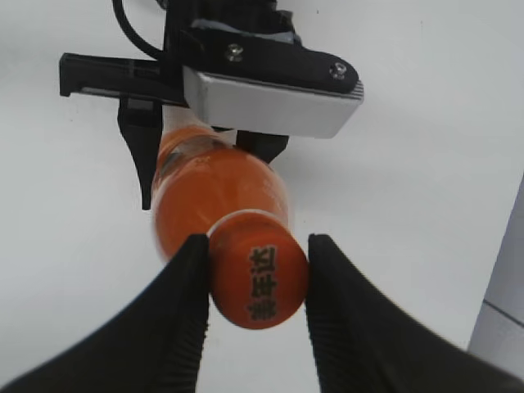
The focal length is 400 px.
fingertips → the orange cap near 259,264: 14 millimetres
